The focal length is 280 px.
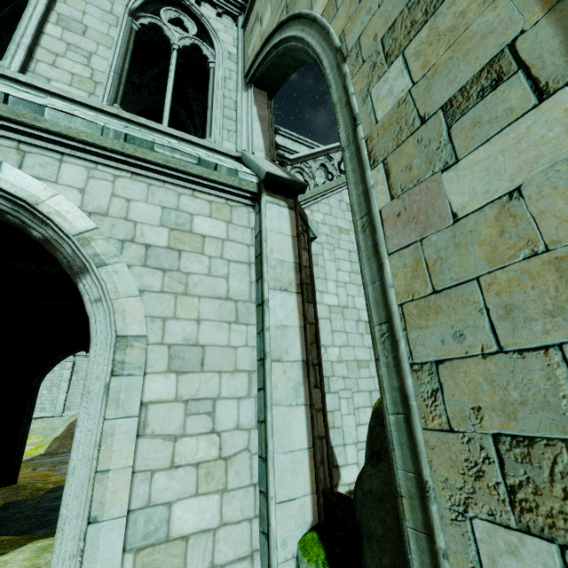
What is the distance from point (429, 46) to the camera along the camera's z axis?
84.7 inches

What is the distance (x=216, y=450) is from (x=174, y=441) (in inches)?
20.5

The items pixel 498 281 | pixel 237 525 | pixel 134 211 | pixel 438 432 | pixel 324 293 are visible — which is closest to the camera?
pixel 498 281

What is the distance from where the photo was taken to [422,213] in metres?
2.01

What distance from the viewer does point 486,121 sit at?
5.59ft

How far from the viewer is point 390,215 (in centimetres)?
227

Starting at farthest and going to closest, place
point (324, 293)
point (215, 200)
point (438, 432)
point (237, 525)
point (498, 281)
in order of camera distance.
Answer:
point (324, 293)
point (215, 200)
point (237, 525)
point (438, 432)
point (498, 281)

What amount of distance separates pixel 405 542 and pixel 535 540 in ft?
3.23

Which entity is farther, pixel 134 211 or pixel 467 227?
pixel 134 211

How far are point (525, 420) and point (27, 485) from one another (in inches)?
578

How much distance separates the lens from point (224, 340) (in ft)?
12.8

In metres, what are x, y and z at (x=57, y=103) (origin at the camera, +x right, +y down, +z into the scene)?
(-3.34, -2.66, 4.18)

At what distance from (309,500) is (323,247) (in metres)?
5.43

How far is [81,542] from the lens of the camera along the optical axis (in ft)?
8.36

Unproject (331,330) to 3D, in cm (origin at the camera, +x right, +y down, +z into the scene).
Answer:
(111, 109, 664)

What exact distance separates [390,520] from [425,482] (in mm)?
1102

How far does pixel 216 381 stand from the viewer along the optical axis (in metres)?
3.68

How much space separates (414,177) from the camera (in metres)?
2.12

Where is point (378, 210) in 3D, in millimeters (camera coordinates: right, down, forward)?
(796, -616, 2391)

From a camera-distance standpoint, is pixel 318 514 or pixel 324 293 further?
pixel 324 293

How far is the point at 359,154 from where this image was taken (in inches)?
109

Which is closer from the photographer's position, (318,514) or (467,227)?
(467,227)

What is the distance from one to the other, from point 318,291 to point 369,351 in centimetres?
197
